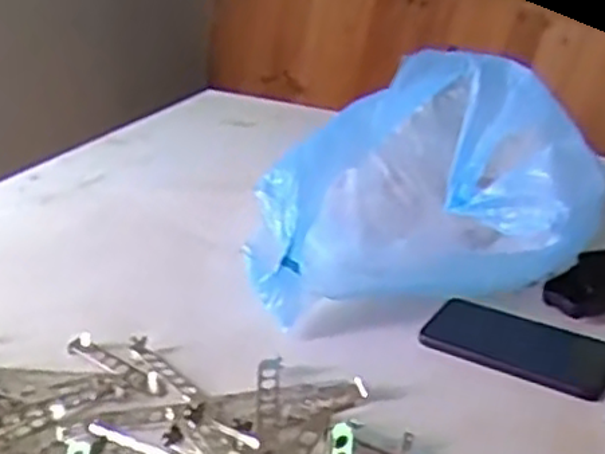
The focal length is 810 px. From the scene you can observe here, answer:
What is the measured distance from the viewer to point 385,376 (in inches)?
27.46

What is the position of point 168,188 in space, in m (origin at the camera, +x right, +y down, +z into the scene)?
(-0.173, -0.049, 1.047)

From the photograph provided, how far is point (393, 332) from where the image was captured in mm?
746

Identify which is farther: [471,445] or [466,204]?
[466,204]

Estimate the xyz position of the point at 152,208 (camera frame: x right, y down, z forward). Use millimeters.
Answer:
(-188, -23, 1013)

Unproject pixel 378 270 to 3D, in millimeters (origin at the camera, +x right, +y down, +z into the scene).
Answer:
(76, 43, 811)

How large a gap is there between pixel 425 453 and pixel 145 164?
620mm

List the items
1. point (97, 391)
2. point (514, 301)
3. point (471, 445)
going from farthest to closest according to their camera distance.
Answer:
point (514, 301)
point (97, 391)
point (471, 445)

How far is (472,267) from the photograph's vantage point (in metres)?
0.750

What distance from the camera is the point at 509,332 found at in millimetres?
721

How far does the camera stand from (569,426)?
2.037 ft

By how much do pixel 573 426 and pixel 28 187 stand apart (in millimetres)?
744

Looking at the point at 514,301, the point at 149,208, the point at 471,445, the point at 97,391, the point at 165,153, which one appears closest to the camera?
the point at 471,445

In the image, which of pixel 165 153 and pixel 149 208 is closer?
pixel 149 208

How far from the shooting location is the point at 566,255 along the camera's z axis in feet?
2.514

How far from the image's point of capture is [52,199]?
104.7 centimetres

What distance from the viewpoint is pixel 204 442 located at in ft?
2.014

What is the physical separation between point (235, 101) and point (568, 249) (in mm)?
614

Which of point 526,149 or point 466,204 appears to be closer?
point 466,204

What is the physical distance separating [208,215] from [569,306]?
43.5 centimetres

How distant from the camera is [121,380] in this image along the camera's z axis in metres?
0.700

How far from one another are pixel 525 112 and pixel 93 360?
465 mm

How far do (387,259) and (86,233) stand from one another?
0.404 meters
